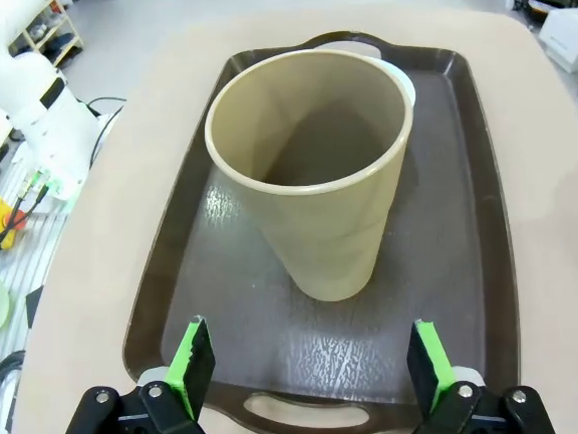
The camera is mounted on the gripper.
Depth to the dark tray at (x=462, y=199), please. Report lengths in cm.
29.2 cm
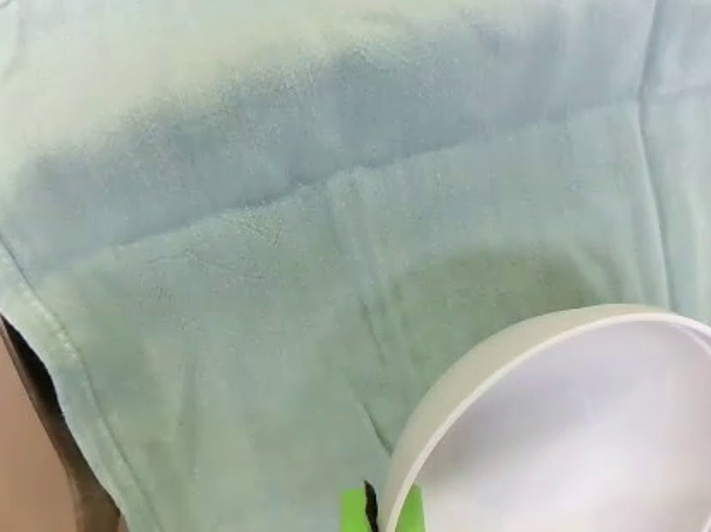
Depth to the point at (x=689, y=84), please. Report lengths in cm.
18.4 cm
